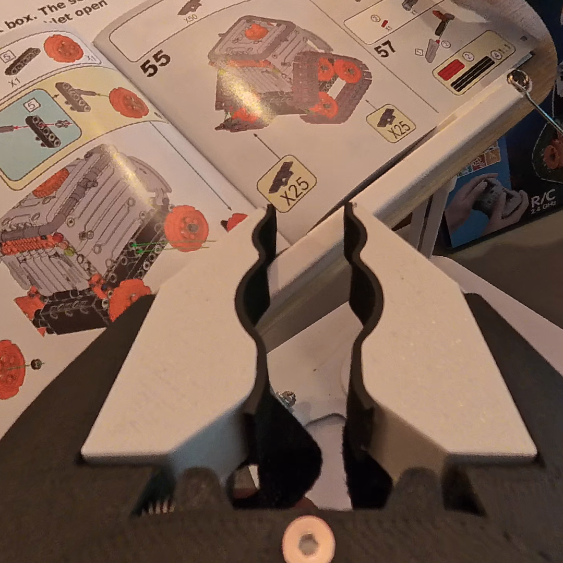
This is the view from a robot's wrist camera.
1. Distance from camera: which is greater, the spot at (x=203, y=420) or the spot at (x=43, y=255)?
spot at (x=43, y=255)
2. Which is the more faraway one, the spot at (x=263, y=496) or the spot at (x=83, y=196)?
spot at (x=263, y=496)
3. Distance of the spot at (x=388, y=459) from camera < 1.8in?
no
